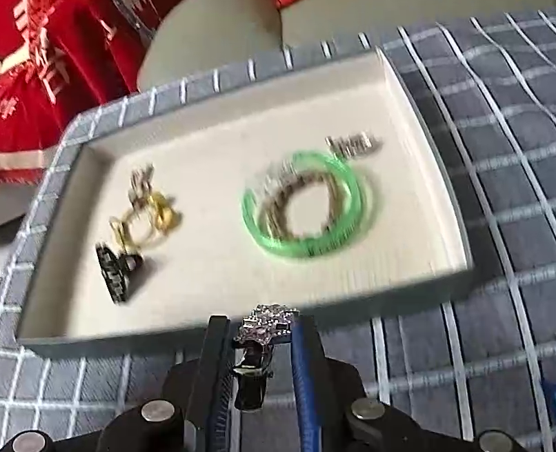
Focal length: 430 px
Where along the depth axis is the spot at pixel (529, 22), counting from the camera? 33.4 centimeters
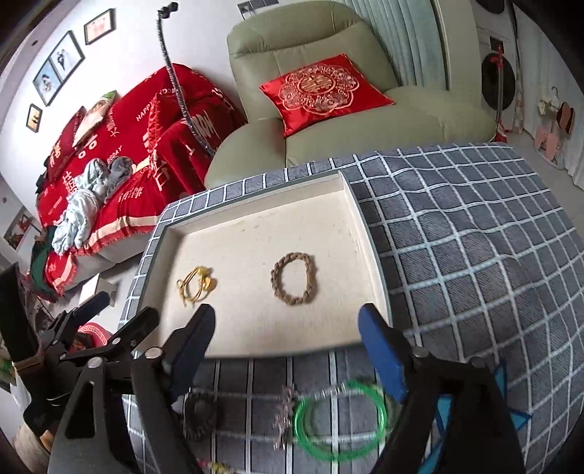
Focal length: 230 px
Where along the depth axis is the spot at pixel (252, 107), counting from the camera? 91.0 centimeters
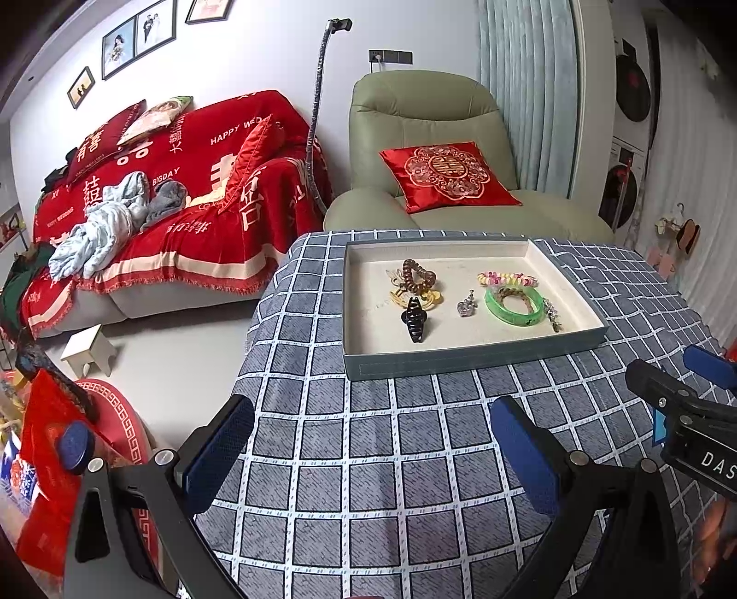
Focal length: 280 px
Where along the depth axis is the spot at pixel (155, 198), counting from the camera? 101.1 centimeters
